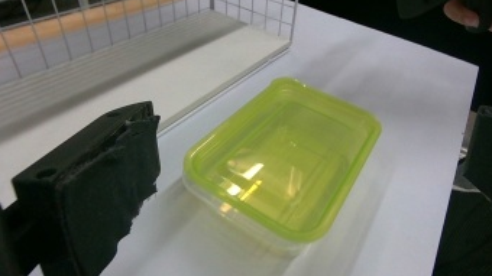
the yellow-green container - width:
11 centimetres
